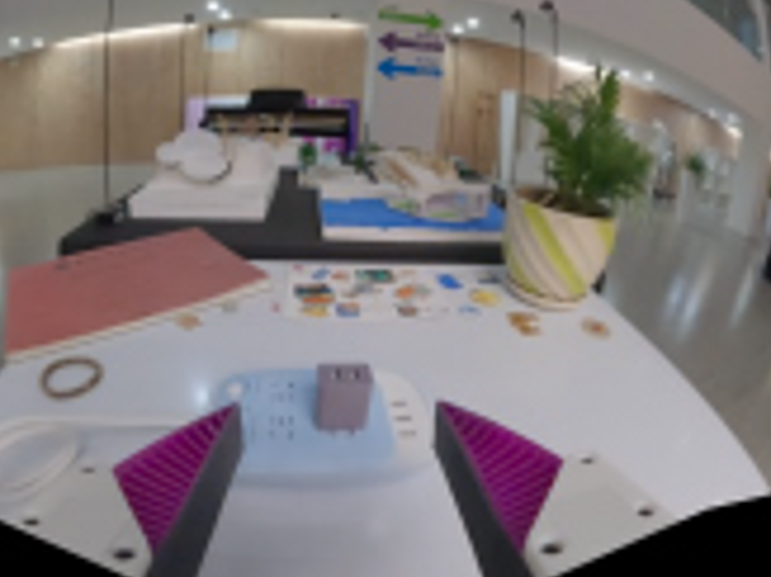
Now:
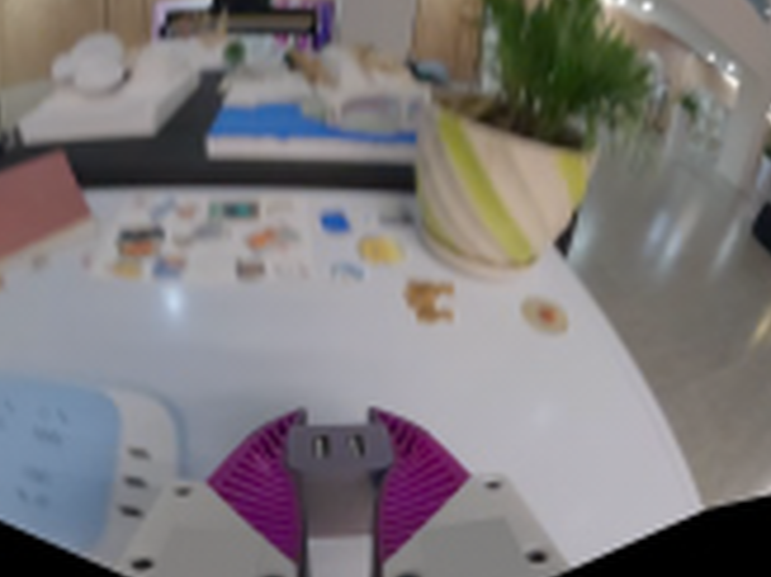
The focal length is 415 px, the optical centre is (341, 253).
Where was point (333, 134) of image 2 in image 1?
[420, 222]
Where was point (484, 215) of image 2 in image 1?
[556, 265]
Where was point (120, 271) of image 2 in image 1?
[311, 314]
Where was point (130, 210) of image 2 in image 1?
[295, 273]
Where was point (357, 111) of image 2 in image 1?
[433, 204]
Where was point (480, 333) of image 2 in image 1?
[560, 340]
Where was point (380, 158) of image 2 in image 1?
[459, 240]
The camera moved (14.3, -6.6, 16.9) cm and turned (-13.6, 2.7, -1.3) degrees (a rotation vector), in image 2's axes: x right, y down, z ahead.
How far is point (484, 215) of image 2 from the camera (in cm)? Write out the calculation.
In image 1: (556, 265)
Lens distortion: too large to triangulate
Depth by eye ≈ 33.9 cm
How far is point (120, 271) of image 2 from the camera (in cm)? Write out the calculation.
In image 1: (311, 314)
Lens distortion: too large to triangulate
Depth by eye ≈ 34.9 cm
